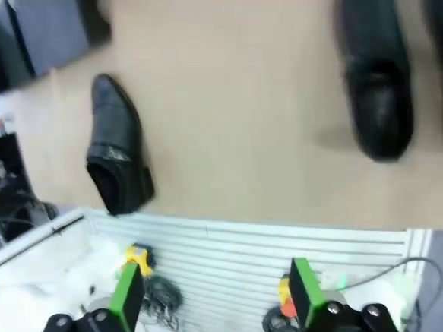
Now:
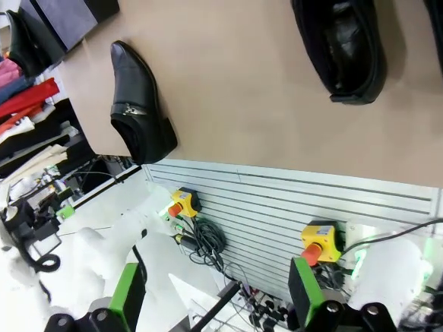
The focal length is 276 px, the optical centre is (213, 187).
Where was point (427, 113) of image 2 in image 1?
[424, 167]
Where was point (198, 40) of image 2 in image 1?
[206, 86]
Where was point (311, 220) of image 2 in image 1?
[283, 274]
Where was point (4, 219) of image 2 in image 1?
out of view
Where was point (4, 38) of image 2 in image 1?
out of view
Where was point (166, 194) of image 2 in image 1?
[117, 249]
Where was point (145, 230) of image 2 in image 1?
[93, 287]
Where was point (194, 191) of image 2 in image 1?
[149, 247]
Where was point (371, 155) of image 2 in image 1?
[373, 206]
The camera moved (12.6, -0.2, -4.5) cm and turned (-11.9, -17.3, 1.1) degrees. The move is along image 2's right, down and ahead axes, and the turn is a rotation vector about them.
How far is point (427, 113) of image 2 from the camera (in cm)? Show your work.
In image 1: (424, 167)
Lens distortion: too large to triangulate
Depth by eye ≈ 23.5 cm
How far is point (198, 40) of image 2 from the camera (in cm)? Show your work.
In image 1: (206, 86)
Lens distortion: too large to triangulate
Depth by eye ≈ 40.0 cm
